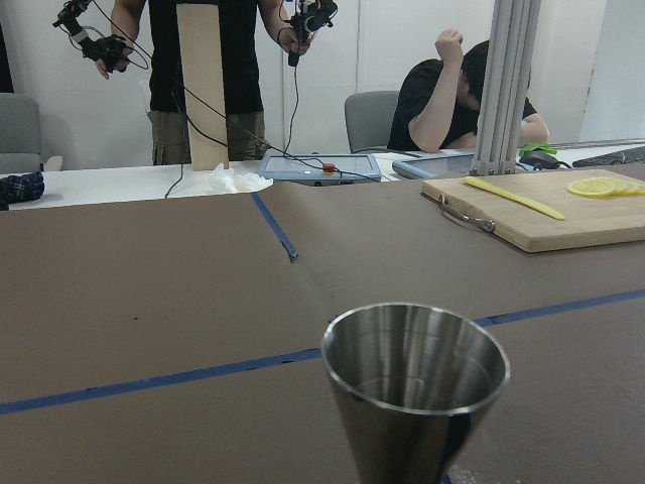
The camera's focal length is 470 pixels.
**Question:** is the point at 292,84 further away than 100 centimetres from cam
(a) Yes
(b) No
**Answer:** (a) Yes

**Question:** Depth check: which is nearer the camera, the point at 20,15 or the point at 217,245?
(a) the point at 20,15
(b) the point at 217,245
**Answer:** (b) the point at 217,245

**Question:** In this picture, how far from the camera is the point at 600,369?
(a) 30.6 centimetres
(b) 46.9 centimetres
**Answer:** (a) 30.6 centimetres

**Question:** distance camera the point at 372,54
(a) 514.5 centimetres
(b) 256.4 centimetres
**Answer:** (b) 256.4 centimetres

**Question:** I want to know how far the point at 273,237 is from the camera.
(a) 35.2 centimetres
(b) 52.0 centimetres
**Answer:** (b) 52.0 centimetres

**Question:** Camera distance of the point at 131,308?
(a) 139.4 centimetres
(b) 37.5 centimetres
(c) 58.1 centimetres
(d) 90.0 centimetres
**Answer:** (b) 37.5 centimetres

